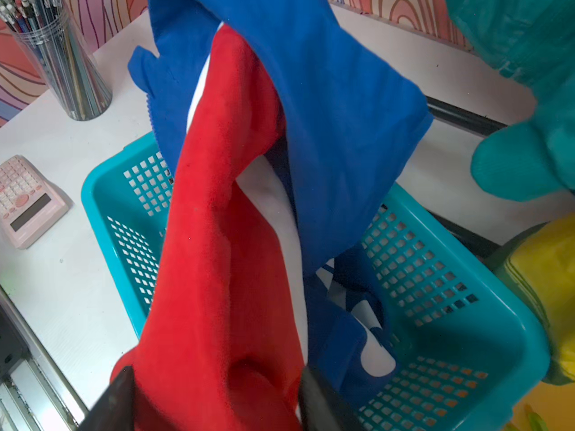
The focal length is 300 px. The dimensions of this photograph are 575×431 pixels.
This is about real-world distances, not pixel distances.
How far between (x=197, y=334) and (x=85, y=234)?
0.38 metres

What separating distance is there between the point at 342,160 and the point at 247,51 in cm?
7.9

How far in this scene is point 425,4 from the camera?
57.8 cm

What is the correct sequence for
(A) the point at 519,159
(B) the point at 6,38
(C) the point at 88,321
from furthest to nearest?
(B) the point at 6,38 > (C) the point at 88,321 > (A) the point at 519,159

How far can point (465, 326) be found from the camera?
303 millimetres

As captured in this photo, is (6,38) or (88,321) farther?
(6,38)

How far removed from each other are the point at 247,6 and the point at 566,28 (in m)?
0.23

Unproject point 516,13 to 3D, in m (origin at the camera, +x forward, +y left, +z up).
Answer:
(0.250, -0.152, 0.131)

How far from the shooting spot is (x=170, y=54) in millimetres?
148

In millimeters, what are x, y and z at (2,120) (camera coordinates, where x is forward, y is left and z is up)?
(469, 545, 172)

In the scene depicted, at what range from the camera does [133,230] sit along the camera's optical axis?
330mm

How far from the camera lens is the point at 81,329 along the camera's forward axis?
31.6 cm

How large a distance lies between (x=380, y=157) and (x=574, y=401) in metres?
0.33

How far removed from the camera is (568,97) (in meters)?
0.17

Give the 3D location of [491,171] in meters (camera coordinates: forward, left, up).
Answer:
(0.215, -0.117, 0.025)

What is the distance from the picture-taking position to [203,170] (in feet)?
0.30

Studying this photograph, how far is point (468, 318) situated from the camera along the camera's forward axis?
29.7cm

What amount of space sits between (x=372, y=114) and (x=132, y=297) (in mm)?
222

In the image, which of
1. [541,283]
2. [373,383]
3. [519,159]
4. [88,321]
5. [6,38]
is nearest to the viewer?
[519,159]

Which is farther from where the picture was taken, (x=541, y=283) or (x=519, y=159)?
(x=541, y=283)

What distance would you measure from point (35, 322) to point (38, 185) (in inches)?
7.22

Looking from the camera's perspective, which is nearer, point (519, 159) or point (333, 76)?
point (333, 76)

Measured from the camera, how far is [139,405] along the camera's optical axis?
0.07 metres
